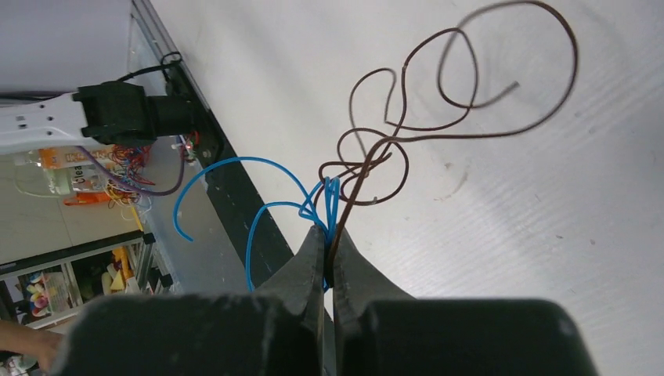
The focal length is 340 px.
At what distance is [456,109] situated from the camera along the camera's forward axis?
241 millimetres

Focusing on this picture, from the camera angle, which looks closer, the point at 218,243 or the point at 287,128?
the point at 287,128

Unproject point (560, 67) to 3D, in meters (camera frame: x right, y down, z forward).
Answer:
(0.131, -0.071, 0.193)

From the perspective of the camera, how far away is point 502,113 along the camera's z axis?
0.220 meters

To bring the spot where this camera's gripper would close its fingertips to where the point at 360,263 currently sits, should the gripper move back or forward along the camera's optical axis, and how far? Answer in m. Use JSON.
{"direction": "back", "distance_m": 0.051}

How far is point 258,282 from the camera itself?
1.660 ft

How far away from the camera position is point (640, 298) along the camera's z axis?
18.7cm

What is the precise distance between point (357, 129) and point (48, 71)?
29.47 inches

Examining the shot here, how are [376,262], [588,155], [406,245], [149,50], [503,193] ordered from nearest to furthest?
[588,155]
[503,193]
[406,245]
[376,262]
[149,50]

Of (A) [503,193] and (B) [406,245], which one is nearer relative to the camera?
(A) [503,193]

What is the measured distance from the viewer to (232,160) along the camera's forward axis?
1.567 feet

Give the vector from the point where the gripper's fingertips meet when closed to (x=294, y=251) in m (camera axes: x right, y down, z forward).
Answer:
(-0.047, 0.057, 0.273)

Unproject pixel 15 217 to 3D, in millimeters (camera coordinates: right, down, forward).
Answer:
(-2164, 180, 2284)

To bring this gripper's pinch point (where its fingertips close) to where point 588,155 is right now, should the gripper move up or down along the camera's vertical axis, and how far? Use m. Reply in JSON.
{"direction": "up", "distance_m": 0.038}

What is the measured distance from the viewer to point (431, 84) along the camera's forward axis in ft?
0.821

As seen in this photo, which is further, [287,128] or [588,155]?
[287,128]

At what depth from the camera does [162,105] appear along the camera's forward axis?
0.510 meters

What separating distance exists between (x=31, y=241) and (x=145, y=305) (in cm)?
306.3

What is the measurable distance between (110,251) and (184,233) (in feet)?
8.232

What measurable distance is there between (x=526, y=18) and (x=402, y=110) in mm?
101

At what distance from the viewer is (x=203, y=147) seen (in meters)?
0.533

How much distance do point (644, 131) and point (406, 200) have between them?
155 millimetres

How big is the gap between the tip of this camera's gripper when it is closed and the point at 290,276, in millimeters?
62

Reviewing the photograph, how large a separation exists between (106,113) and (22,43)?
1.198 ft

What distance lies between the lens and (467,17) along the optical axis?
0.730 ft

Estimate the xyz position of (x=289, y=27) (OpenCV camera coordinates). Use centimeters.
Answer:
(-4.5, -16.9, 34.9)

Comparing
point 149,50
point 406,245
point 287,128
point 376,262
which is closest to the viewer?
point 406,245
